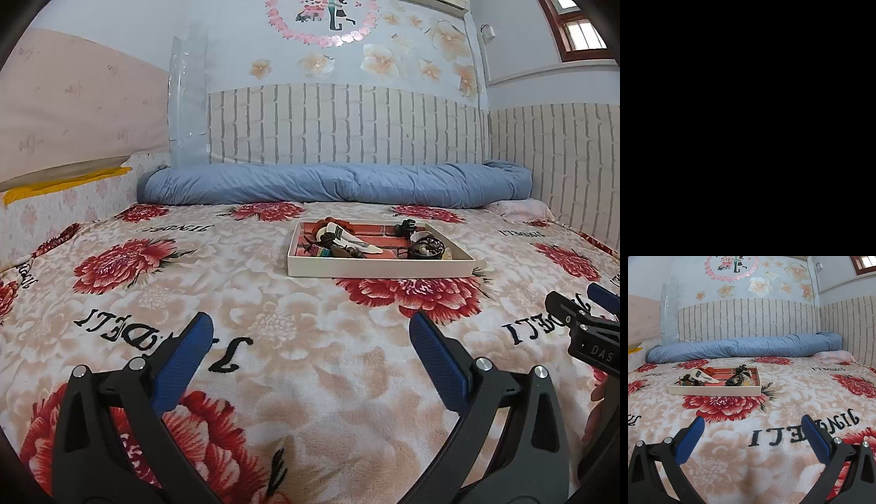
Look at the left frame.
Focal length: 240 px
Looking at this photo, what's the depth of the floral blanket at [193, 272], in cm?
37.6 centimeters
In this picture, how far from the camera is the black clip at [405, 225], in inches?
20.9 inches
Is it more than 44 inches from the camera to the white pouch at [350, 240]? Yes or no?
no
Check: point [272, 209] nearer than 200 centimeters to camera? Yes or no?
yes
